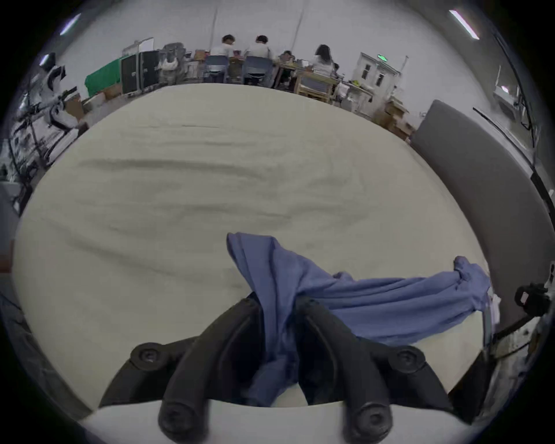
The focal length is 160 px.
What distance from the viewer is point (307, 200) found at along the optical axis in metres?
0.253

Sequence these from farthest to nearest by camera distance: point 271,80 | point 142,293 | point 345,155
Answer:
point 271,80
point 345,155
point 142,293

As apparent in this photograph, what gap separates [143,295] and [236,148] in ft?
0.963

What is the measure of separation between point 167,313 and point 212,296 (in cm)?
5.2

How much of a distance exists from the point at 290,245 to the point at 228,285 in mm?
86

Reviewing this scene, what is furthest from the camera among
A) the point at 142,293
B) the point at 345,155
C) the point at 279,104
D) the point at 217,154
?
the point at 279,104

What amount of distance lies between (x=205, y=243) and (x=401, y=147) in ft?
3.611

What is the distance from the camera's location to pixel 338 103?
111.09 inches

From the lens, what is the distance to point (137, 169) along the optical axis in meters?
0.218

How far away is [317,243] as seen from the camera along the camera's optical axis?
21.0 cm

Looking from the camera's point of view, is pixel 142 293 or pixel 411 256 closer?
pixel 142 293

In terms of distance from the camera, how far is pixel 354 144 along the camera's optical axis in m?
0.470

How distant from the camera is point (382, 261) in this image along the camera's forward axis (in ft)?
0.705

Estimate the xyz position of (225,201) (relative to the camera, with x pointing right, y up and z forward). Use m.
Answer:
(-0.072, 0.030, 0.218)

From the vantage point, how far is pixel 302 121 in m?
0.493

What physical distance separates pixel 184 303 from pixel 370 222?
0.294m

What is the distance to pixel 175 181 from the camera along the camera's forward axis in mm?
220

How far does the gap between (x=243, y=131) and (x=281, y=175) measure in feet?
0.608

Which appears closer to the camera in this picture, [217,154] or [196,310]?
[196,310]

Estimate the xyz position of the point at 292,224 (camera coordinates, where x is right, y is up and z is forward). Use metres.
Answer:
(0.019, -0.002, 0.219)

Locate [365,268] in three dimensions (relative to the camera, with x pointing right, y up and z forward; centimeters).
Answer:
(12.1, -6.3, 20.2)

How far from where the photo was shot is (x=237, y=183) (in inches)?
9.54

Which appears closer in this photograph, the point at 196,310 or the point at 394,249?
the point at 196,310
